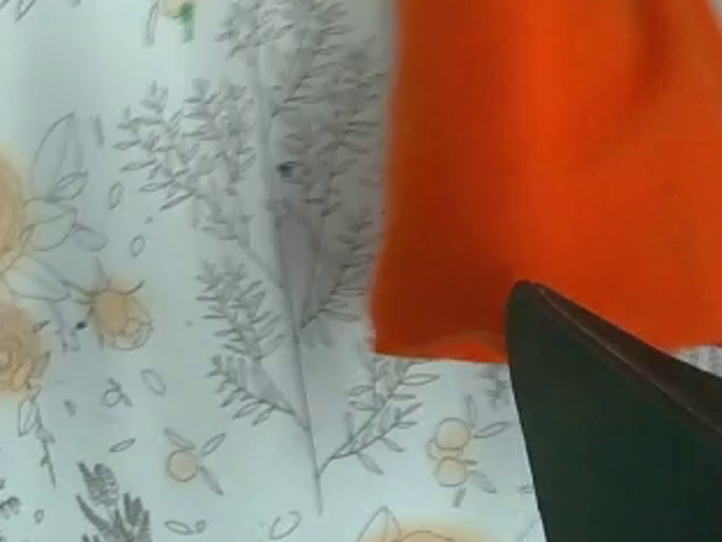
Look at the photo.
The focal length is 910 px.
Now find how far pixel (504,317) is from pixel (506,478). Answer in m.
0.102 meters
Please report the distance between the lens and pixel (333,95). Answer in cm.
24.3 centimeters
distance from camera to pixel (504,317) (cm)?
16.7 centimeters
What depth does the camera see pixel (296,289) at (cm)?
25.2 centimeters
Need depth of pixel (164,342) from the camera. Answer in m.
0.258 meters
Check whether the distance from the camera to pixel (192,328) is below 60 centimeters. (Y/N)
Y
